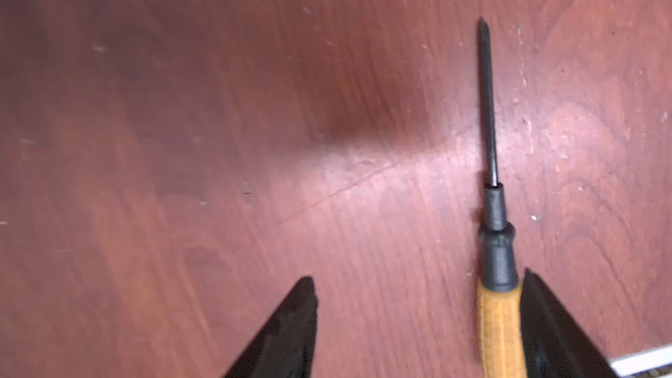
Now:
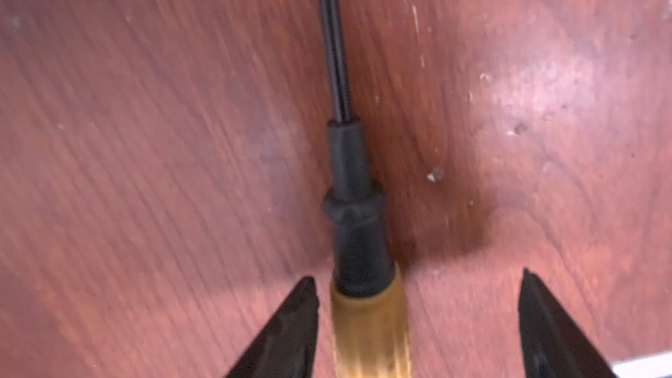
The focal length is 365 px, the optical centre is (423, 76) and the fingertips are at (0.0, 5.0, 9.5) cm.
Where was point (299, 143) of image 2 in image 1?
[460, 198]
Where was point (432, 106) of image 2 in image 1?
[535, 175]
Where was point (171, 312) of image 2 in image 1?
[366, 313]
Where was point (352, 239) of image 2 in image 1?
[498, 256]
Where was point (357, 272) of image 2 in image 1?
[500, 277]
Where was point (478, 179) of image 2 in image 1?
[561, 218]
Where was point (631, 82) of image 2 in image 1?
[646, 157]
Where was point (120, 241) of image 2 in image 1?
[346, 264]
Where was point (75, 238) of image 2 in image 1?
[320, 263]
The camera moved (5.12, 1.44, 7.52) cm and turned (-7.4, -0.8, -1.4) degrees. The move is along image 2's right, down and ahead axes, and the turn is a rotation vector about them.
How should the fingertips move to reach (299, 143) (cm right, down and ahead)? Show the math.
In image 1: (460, 198)
Lens distortion: small
Corrected for the turn = (460, 198) rotated by (7.4, 0.8, 1.4) degrees = (461, 149)
Disparity in x = 461 - 299 = 162 px
Pixels from centre = 461 - 423 = 38 px
Depth = (focal length * move right - pixels from centre * move ahead) / disparity = (365 * 5.12 - 38 * 7.52) / 162 = (1868.8 - 285.76) / 162 = 1583.04 / 162 = 9.8 cm
Right of the camera = (x - centre x) * depth / focal length = (299 - 423) * 9.8 / 365 = -3.3 cm
Down from the camera = (y - centre y) * depth / focal length = (143 - 76) * 9.8 / 365 = 1.8 cm
From the fingertips = (right, down, depth) - fingertips = (-3.3, 1.8, 9.8) - (0.0, 5.0, 9.5) = (-3.3, -3.2, 0.3) cm
Between the fingers? no
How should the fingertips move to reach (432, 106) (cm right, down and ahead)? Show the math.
In image 1: (535, 175)
Lens distortion: small
Corrected for the turn = (535, 175) rotated by (7.4, 0.8, 1.4) degrees = (536, 129)
Disparity in x = 536 - 432 = 104 px
Pixels from centre = 536 - 423 = 113 px
Depth = (focal length * move right - pixels from centre * move ahead) / disparity = (365 * 5.12 - 113 * 7.52) / 104 = (1868.8 - 849.76) / 104 = 1019.04 / 104 = 9.8 cm
Right of the camera = (x - centre x) * depth / focal length = (432 - 423) * 9.8 / 365 = 0.2 cm
Down from the camera = (y - centre y) * depth / focal length = (106 - 76) * 9.8 / 365 = 0.8 cm
From the fingertips = (right, down, depth) - fingertips = (0.2, 0.8, 9.8) - (0.0, 5.0, 9.5) = (0.2, -4.2, 0.3) cm
Between the fingers? no
